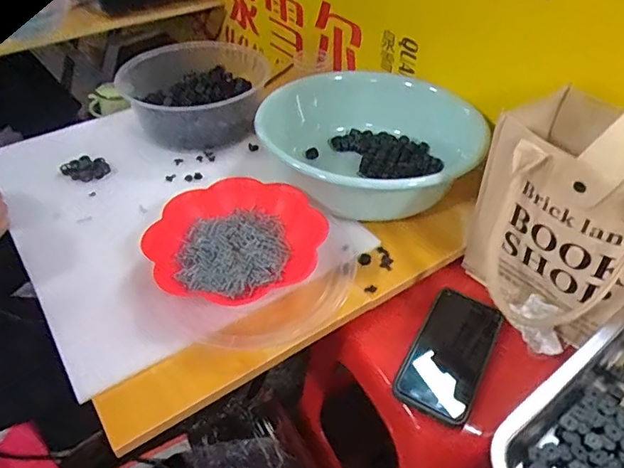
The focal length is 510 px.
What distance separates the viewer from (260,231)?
0.63 meters

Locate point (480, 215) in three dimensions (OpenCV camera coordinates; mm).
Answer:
(199, -21, 609)

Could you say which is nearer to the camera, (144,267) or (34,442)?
(144,267)

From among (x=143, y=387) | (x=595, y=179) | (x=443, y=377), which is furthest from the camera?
(x=443, y=377)

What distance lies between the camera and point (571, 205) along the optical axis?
481 mm

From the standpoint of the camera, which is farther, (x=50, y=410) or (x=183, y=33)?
(x=183, y=33)

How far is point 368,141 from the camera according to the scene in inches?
30.67

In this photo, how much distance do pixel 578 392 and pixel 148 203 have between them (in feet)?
1.89

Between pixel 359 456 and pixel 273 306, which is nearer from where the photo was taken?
pixel 273 306

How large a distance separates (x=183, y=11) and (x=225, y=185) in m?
0.90

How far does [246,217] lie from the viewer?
2.116ft

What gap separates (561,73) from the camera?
2.357ft

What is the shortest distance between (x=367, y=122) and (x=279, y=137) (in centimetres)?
16.8

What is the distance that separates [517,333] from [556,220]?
0.13 meters

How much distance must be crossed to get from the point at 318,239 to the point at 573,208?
26.2 cm

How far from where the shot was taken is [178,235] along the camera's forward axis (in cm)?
60.2

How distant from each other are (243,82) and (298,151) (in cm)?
24.6

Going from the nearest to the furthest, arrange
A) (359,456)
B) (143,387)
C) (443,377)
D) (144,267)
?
(143,387), (144,267), (443,377), (359,456)

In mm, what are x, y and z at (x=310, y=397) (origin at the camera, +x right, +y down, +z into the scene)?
(-2, 235, 734)

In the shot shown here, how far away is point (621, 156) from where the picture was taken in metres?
0.43

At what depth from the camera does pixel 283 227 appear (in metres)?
0.64

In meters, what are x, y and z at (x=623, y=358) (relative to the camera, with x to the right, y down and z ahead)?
(0.279, 0.111, 0.460)

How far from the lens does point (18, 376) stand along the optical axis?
0.62 metres
